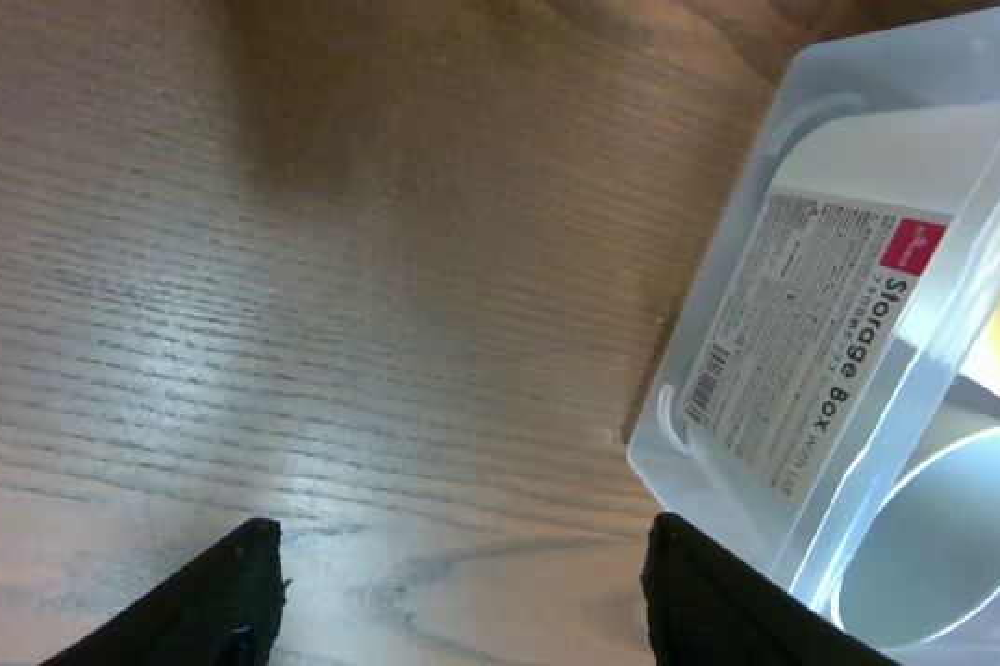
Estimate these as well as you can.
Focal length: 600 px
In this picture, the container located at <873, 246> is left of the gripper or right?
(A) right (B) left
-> (A) right
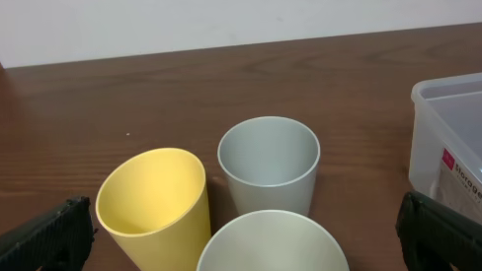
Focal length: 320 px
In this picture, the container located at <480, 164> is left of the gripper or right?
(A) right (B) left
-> (A) right
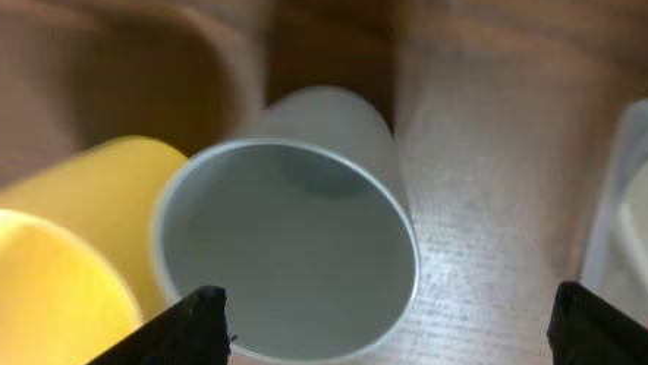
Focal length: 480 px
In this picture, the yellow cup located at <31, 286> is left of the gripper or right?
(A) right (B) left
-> (B) left
